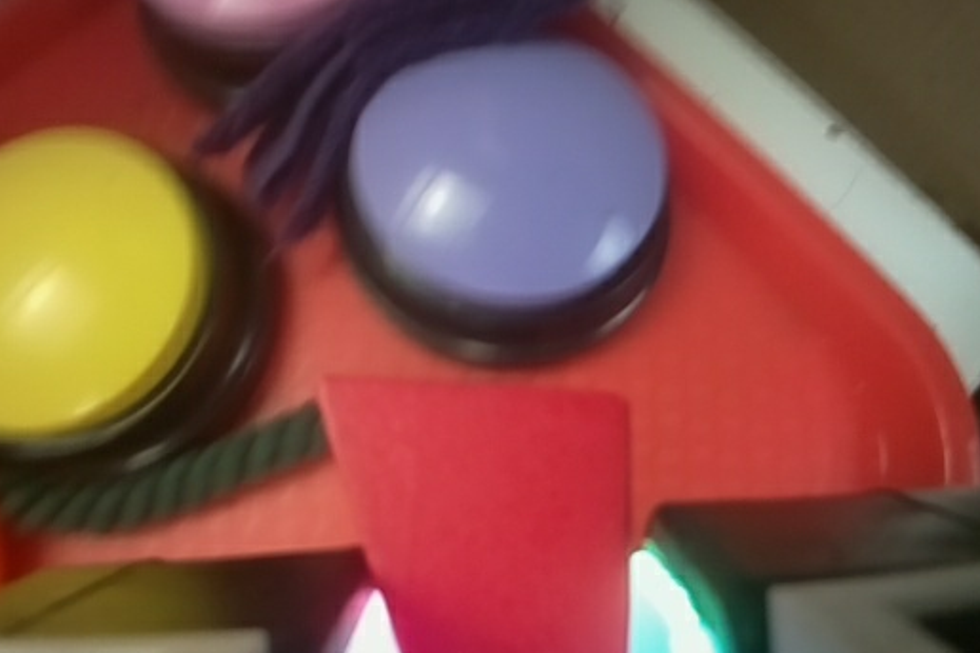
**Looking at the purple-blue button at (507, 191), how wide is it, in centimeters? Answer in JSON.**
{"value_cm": 7}

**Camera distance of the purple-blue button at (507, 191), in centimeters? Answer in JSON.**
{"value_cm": 13}

